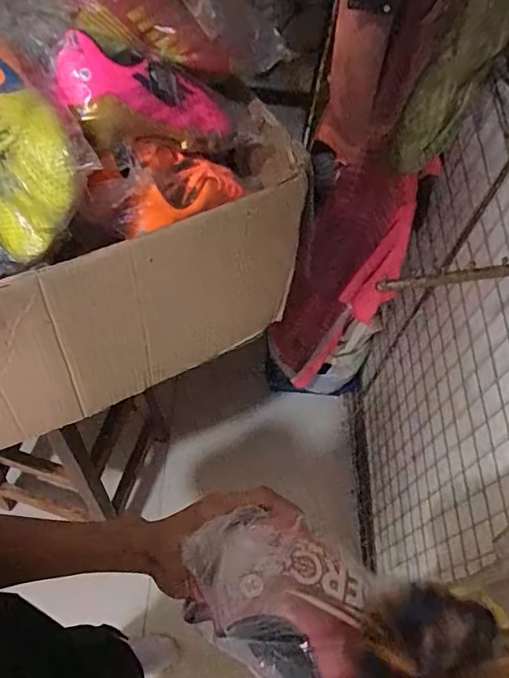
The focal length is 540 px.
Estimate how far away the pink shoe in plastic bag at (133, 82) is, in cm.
61.3
